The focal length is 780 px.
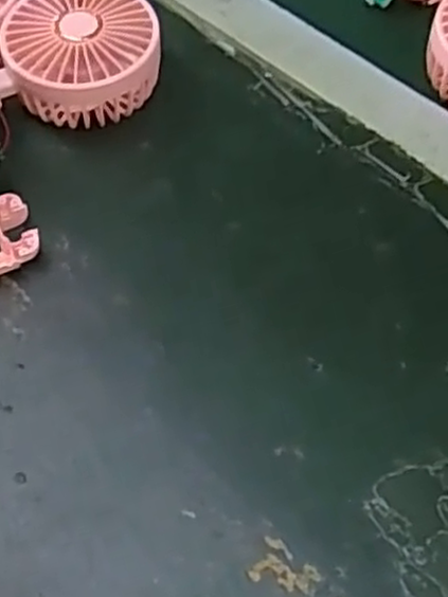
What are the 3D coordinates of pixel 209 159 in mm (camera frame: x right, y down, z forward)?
(-8, -77, 433)

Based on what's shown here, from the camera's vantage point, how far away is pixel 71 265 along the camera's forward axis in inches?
15.48

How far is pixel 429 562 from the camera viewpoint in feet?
1.079

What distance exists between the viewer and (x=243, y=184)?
1.397 ft

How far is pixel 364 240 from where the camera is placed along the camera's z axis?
0.406 meters

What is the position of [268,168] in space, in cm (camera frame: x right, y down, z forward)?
(2.4, -7.1, 43.1)

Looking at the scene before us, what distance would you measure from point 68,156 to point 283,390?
0.179 metres

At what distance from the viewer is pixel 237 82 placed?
0.459 meters

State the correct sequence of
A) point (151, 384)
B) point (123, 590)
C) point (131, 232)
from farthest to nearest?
point (131, 232) → point (151, 384) → point (123, 590)

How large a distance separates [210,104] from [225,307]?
0.133 metres

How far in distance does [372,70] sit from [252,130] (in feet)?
0.247

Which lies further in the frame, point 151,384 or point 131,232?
point 131,232

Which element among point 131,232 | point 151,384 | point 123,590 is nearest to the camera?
point 123,590

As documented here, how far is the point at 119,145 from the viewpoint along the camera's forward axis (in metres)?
0.436

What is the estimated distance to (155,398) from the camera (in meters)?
0.363

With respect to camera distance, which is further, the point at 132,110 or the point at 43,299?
the point at 132,110

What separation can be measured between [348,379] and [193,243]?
0.106 metres

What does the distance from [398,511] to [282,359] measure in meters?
0.085

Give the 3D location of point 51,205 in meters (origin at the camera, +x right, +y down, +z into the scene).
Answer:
(-0.091, -0.049, 0.407)

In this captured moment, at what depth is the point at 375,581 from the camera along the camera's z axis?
0.325 m

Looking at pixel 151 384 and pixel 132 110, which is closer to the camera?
pixel 151 384

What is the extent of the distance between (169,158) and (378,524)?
0.221 metres

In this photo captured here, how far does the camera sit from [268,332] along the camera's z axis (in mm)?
382
